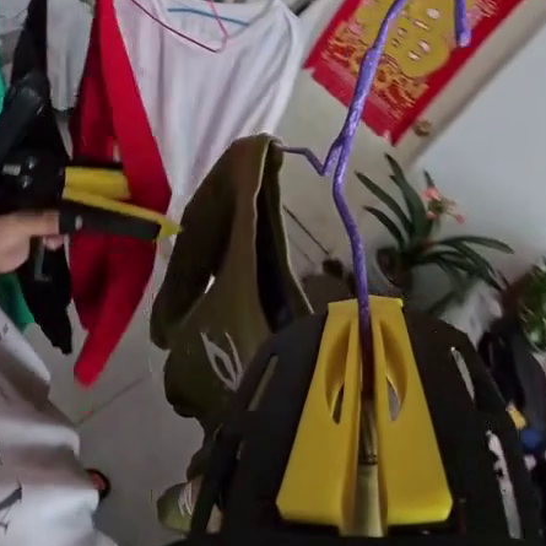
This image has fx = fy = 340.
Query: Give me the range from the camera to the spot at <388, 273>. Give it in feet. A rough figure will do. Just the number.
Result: 4
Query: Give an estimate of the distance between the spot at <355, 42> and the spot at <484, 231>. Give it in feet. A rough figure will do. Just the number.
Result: 3
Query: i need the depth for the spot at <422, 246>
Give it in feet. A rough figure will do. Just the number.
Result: 4
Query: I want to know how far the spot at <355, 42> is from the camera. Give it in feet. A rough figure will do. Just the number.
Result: 4
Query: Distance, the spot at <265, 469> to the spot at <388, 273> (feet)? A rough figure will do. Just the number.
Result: 4
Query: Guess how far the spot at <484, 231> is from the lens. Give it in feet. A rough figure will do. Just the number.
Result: 4
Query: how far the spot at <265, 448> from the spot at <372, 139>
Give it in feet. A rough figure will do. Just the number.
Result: 5
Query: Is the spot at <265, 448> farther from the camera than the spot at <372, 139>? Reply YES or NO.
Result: NO
